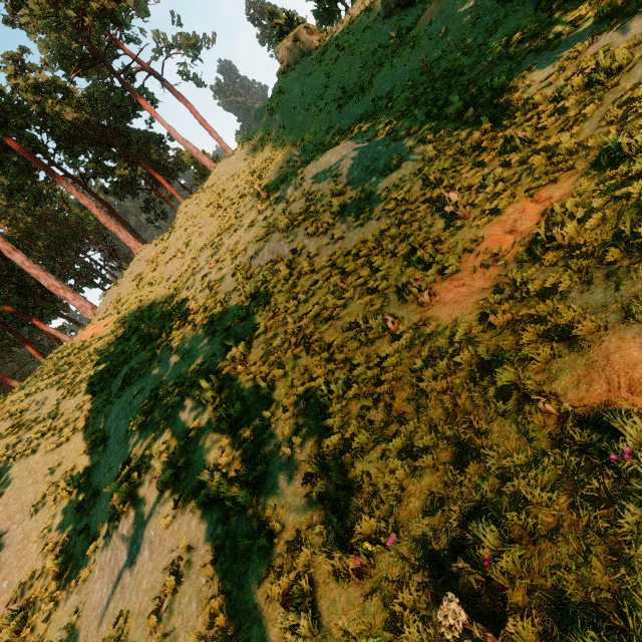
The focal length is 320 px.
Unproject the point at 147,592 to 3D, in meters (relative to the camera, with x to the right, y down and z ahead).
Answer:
(-3.06, 4.80, 5.68)

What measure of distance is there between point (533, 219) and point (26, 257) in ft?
106

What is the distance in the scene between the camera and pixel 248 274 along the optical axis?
1231 cm

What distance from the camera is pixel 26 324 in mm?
32281

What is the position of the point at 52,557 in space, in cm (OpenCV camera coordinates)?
(-723, 636, 865)

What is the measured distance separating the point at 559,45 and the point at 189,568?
15.7 m

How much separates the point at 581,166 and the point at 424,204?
3735 millimetres

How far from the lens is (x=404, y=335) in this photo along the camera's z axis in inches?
232

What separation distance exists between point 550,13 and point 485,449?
15.0 m

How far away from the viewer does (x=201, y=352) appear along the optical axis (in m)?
9.70

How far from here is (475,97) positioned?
10.5 m

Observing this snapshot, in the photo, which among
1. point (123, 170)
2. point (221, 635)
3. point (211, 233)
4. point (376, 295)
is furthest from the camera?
point (123, 170)

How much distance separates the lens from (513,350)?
4.26 metres

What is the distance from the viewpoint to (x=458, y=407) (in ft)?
14.1

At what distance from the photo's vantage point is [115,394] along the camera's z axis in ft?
38.0

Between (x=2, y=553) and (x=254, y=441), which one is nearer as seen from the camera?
(x=254, y=441)

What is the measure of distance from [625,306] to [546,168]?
4.26 meters

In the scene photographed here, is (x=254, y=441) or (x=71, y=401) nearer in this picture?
(x=254, y=441)

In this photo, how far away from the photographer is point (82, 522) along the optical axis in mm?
8805

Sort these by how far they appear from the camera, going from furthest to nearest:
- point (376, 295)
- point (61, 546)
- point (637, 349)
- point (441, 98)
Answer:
point (441, 98)
point (61, 546)
point (376, 295)
point (637, 349)

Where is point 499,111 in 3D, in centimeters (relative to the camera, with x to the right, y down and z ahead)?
(509, -598, 918)

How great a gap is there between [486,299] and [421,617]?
4287 mm

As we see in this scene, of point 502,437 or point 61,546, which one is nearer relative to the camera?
point 502,437
